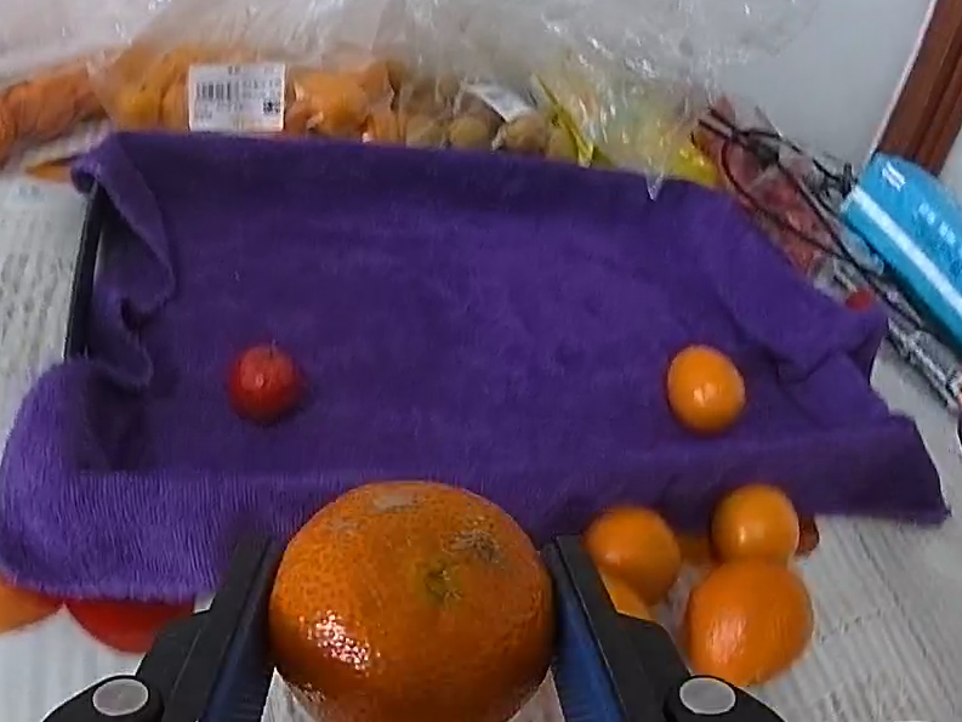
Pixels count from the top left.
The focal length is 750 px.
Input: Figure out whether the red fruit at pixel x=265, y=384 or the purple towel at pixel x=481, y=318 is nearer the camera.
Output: the red fruit
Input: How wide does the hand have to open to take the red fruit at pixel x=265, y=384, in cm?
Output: ~2.5 cm
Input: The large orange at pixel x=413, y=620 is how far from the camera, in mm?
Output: ~90 mm
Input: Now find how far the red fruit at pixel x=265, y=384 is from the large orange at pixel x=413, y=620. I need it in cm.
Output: ~16.0 cm
